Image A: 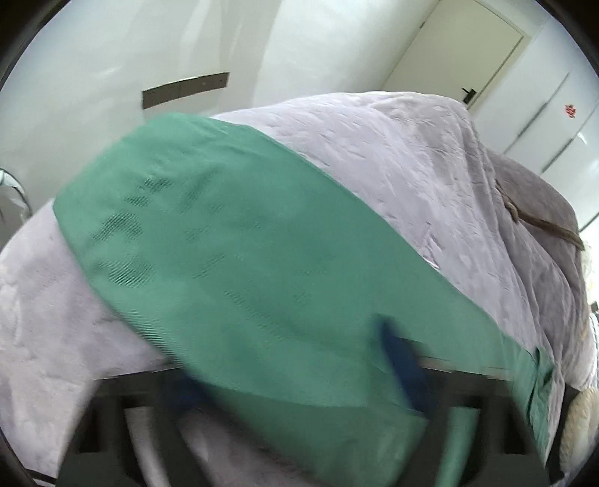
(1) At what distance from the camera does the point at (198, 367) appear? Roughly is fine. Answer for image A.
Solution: 9 cm.
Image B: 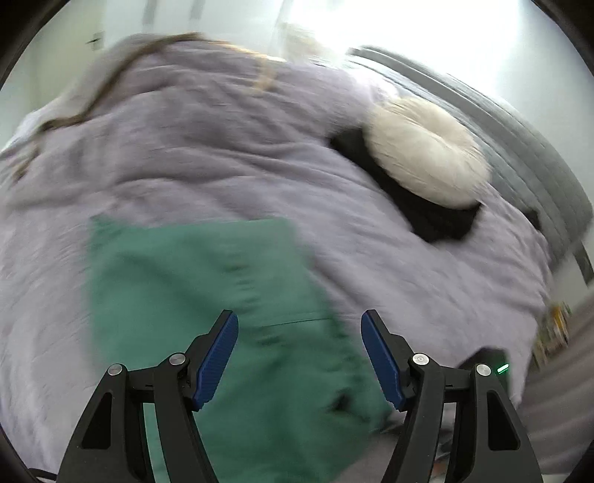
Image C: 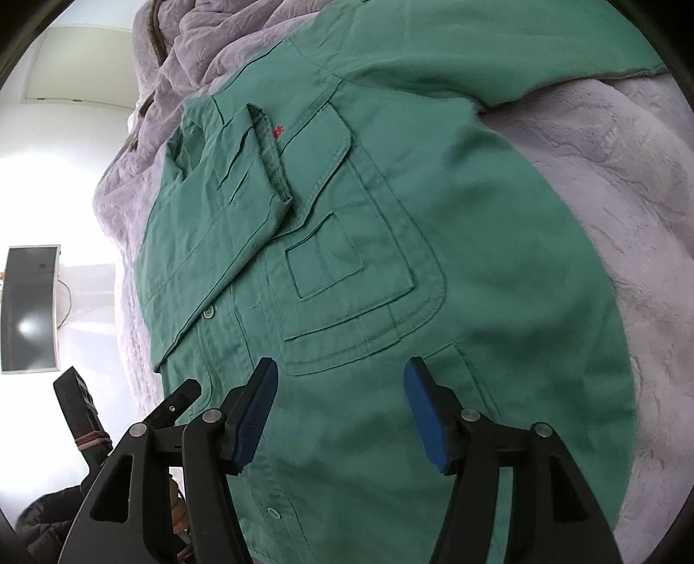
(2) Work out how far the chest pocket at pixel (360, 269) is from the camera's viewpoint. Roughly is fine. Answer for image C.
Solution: 15 cm.
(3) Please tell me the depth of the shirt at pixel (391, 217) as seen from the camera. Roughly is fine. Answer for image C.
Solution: 14 cm.
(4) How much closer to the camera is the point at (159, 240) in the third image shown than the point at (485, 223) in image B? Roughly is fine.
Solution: 16 cm.
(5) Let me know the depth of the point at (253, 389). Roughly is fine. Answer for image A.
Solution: 9 cm.
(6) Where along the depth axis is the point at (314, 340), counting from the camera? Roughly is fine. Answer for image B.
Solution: 23 cm.
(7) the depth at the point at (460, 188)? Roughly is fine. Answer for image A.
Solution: 35 cm.
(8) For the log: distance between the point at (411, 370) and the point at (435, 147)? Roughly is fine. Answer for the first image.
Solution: 43 cm.
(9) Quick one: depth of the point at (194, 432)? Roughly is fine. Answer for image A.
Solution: 9 cm.
